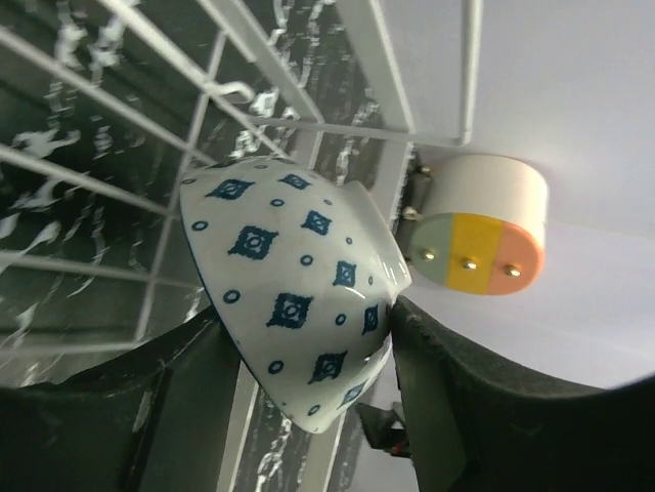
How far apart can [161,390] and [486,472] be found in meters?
0.057

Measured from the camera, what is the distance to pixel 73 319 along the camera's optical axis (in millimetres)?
176

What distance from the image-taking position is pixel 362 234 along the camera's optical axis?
5.18 inches

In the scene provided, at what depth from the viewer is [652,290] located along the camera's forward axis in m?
0.819

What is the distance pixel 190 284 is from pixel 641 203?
832 mm

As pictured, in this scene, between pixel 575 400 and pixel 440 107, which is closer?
pixel 575 400

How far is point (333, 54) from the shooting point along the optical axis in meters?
0.357

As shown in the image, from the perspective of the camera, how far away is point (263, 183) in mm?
125

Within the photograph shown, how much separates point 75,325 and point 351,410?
2.045 feet

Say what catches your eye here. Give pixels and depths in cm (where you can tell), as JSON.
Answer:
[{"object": "rack wires", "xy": [124, 196]}, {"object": "drum", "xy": [482, 232], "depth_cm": 68.6}]

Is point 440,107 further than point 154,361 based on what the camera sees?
Yes

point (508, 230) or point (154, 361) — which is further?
point (508, 230)

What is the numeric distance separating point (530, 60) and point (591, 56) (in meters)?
0.061

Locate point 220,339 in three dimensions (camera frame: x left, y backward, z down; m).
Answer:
(0.027, -0.109, 0.025)

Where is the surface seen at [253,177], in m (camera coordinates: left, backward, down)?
(0.021, -0.127, -0.022)

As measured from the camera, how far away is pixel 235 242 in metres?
0.110

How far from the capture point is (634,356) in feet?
2.631

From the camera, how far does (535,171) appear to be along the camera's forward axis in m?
0.733
